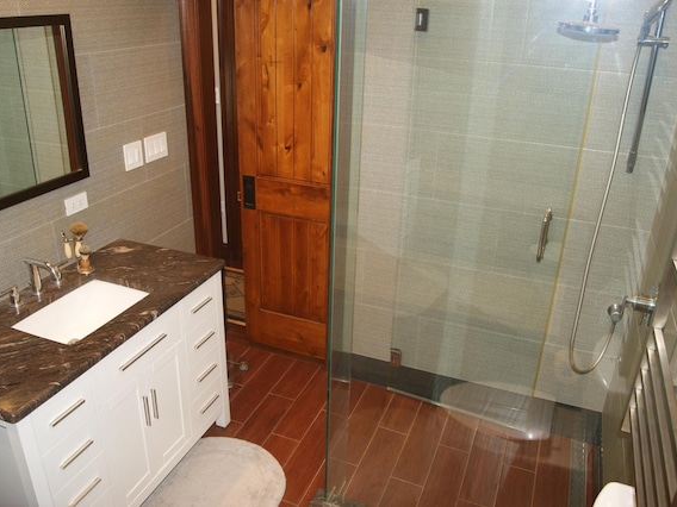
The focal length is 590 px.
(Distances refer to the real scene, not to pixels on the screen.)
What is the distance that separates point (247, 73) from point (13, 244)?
1.42m

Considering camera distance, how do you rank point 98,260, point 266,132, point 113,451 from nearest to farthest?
point 113,451, point 98,260, point 266,132

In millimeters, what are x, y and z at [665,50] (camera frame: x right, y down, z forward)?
(1224, -760, 2216)

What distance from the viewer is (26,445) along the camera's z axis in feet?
5.78

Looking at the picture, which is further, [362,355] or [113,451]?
[362,355]

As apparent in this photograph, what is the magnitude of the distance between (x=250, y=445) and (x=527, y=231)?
5.30 feet

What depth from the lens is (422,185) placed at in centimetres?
260

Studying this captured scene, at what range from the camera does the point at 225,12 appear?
353 cm

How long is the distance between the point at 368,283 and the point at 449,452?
2.69 ft

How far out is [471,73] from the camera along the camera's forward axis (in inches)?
93.2

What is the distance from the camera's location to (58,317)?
7.58ft

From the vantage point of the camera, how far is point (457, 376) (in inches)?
110

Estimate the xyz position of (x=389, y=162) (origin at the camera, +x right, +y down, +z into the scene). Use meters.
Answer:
(0.24, -0.42, 2.74)

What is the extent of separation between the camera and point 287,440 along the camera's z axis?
9.41ft

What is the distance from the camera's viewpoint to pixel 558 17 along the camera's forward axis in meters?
2.20

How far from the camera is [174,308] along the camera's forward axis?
7.77 ft

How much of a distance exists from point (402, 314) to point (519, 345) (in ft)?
1.81

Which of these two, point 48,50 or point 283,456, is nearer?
point 48,50

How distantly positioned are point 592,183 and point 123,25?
7.16 feet

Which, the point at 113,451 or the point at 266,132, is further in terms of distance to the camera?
the point at 266,132

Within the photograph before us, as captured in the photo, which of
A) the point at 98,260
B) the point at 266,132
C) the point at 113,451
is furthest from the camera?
the point at 266,132

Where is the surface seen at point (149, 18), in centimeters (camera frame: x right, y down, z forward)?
(-90, -113, 282)

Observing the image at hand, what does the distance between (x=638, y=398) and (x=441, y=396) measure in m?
1.10
